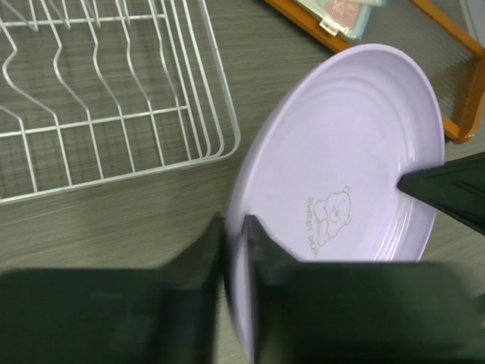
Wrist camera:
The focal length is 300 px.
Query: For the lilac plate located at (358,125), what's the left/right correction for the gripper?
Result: Looks like 7.8cm to the right.
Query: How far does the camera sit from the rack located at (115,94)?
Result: It's about 33.0cm away.
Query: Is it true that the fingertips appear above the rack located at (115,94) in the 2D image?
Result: No.
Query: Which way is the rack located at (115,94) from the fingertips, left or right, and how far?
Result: It comes to 13.7cm to the left.
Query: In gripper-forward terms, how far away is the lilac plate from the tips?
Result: Around 6.9cm to go.
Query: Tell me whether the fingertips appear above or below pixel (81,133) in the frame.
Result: The fingertips appear below pixel (81,133) in the frame.
